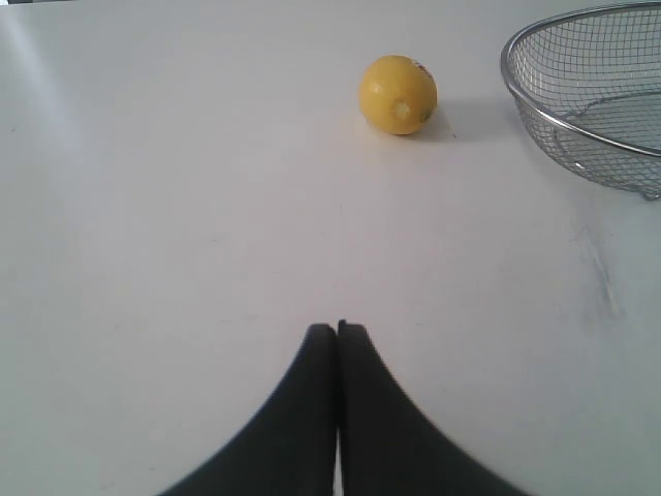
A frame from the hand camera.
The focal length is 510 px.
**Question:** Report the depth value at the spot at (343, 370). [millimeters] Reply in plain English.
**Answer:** 93 mm.

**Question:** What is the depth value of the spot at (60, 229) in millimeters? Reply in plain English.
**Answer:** That's 343 mm.

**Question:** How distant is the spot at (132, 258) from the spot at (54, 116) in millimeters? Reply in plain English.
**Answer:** Roughly 204 mm in a straight line.

